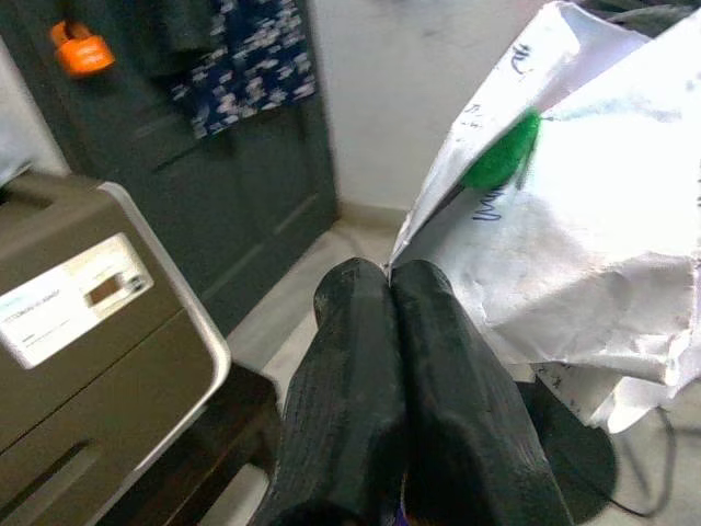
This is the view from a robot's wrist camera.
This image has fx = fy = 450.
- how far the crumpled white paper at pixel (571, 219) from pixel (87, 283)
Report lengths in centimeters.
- A straight line from the crumpled white paper at pixel (571, 219) to pixel (87, 283) would be 32.9 centimeters long.
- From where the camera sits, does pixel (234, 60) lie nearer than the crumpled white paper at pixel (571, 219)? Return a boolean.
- false
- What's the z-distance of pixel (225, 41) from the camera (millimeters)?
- Relative to the camera, pixel (225, 41) sits at a depth of 940 millimeters.
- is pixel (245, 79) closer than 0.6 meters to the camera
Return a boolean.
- false
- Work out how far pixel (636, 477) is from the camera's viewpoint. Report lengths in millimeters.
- The camera sees pixel (636, 477) at a depth of 782 millimeters.
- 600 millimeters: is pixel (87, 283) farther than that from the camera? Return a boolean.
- false
